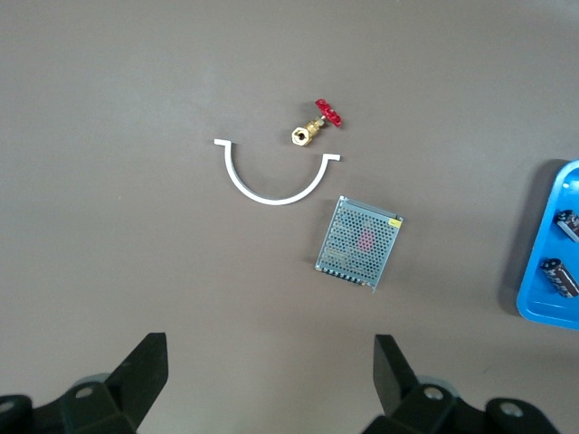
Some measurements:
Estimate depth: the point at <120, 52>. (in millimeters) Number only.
554

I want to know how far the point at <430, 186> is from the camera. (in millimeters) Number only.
565

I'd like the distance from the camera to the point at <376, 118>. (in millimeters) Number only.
551

